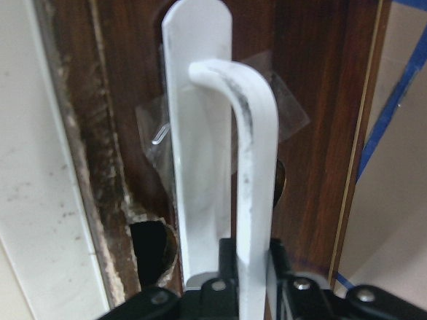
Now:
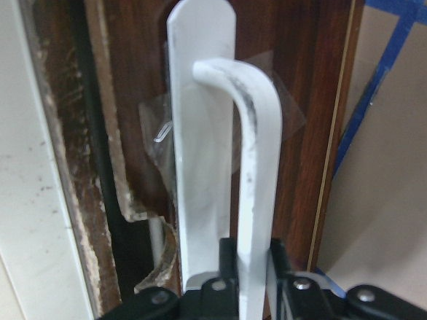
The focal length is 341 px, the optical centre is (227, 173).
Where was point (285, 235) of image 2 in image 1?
[308, 243]
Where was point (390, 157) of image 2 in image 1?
[419, 161]
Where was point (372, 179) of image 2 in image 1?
[400, 184]
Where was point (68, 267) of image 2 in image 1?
[91, 295]
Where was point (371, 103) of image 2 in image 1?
[399, 105]
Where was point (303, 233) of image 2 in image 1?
[326, 240]
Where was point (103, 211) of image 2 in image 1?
[128, 235]
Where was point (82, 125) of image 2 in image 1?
[107, 146]
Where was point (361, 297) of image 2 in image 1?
on the gripper
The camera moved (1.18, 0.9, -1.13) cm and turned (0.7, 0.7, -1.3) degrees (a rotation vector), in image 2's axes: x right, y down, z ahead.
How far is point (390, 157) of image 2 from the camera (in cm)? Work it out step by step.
Match in image 1: (419, 161)
Lens distortion: small
Corrected for the turn = (419, 161) rotated by (-0.7, -0.7, 1.3) degrees = (414, 170)
Shift in x = 414 - 390 = 24 px
Pixels from centre = 414 - 227 = 187 px
Depth = (focal length * move right - pixels from centre * move ahead) / shift = (341 * 1.18 - 187 * (-1.13)) / 24 = (402.38 - (-211.31)) / 24 = 613.69 / 24 = 25.6 cm
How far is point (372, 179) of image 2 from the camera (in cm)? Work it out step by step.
Match in image 1: (400, 184)
Lens distortion: small
Corrected for the turn = (400, 184) rotated by (-0.7, -0.7, 1.3) degrees = (395, 192)
Shift in x = 395 - 372 = 23 px
Pixels from centre = 395 - 227 = 168 px
Depth = (focal length * move right - pixels from centre * move ahead) / shift = (341 * 1.18 - 168 * (-1.13)) / 23 = (402.38 - (-189.84)) / 23 = 592.22 / 23 = 25.7 cm
